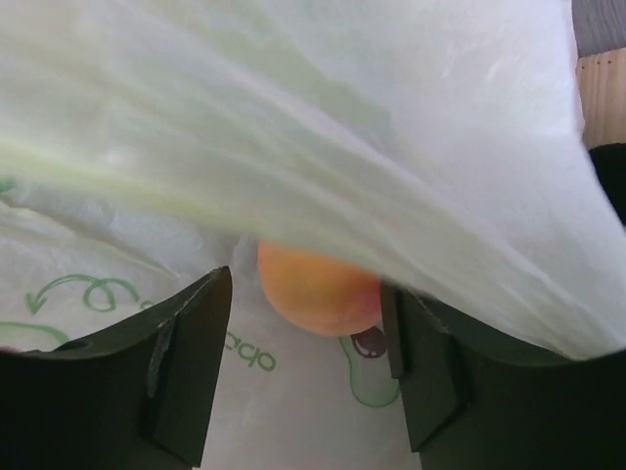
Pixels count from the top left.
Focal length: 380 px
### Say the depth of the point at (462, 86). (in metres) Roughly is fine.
About 0.22 metres.

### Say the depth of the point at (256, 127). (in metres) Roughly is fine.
About 0.19 metres.

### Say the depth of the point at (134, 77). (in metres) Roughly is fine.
About 0.18 metres.

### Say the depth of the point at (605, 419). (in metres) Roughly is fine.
About 0.04 metres.

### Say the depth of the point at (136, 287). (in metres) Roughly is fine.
About 0.20 metres.

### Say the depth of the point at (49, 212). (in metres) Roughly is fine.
About 0.18 metres.

